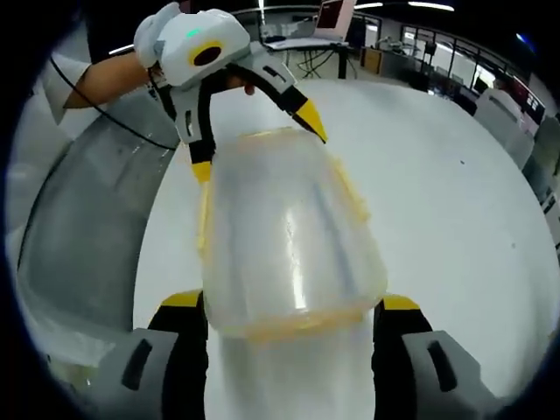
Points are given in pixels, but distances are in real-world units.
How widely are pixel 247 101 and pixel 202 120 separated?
13.60 inches

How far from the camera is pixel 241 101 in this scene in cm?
43.5

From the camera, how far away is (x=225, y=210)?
4.61 inches

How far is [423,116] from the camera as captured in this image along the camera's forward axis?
0.370 meters

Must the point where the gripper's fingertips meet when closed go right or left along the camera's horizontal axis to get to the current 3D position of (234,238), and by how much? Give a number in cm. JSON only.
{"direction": "left", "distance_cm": 4.1}

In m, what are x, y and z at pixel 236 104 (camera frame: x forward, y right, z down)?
(0.421, -0.135, -0.289)

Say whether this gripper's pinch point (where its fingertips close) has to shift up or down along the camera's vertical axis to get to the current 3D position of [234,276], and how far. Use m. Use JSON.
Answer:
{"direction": "up", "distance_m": 0.022}

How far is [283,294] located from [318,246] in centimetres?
3.1

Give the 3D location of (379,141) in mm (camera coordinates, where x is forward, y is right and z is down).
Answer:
(285, 164, -128)

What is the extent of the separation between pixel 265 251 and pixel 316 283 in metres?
0.031

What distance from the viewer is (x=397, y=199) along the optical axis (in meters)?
0.210

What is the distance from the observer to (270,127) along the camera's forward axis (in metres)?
0.323

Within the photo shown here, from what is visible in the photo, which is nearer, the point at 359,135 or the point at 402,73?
the point at 359,135

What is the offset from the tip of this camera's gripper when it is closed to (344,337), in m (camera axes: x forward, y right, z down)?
(0.002, 0.038, 0.053)

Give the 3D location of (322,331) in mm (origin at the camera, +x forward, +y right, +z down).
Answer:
(135, 30, 103)

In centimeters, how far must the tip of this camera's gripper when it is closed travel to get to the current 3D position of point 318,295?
5.1

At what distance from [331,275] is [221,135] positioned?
338 millimetres

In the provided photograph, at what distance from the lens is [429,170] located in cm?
24.0

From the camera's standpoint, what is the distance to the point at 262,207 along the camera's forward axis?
0.110 metres

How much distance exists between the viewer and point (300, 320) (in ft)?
0.249

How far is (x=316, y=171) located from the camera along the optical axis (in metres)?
0.132

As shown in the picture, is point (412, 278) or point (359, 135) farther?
point (359, 135)

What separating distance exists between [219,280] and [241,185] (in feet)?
0.218

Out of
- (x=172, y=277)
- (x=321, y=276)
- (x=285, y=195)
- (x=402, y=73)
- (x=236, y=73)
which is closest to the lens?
(x=321, y=276)

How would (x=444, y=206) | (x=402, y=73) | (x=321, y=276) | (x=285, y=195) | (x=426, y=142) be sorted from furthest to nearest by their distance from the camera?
(x=402, y=73) > (x=426, y=142) > (x=444, y=206) > (x=285, y=195) > (x=321, y=276)

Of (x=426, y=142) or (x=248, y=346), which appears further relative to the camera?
(x=426, y=142)
